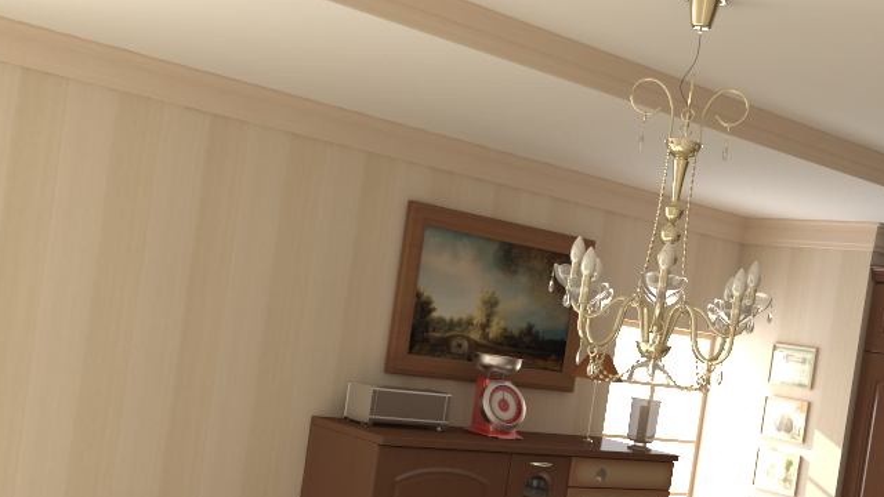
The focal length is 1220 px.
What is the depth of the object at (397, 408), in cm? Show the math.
Opposite edges: (345, 401), (449, 412)
Physical size ≈ 40.1 cm
Apparent size = √((449 − 345)² + (412 − 401)²) = 105 px
Distance = focal length × physical size ÷ apparent size = 1220 × 40.1 ÷ 105 = 465.9 cm
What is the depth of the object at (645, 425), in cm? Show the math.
Opposite edges: (646, 398), (639, 447)
Physical size ≈ 21.3 cm
Apparent size = √((646 − 639)² + (447 − 398)²) = 49 px
Distance = focal length × physical size ÷ apparent size = 1220 × 21.3 ÷ 49 = 530.3 cm
